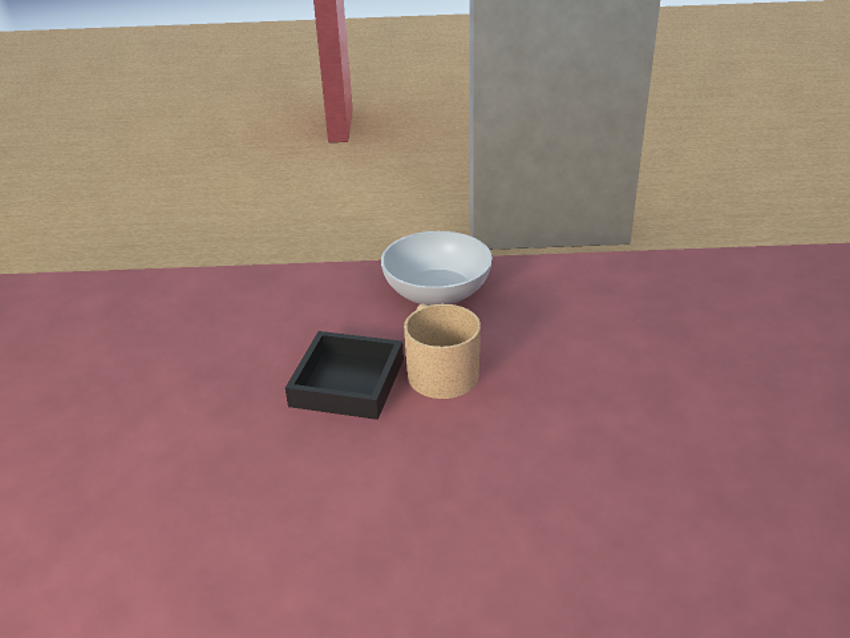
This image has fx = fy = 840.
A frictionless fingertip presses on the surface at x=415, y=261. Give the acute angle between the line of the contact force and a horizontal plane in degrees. 41°.
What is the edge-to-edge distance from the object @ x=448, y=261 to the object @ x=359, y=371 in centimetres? 7.8 cm.
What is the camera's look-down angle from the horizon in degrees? 35°.
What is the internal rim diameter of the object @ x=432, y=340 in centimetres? 7.2 cm.
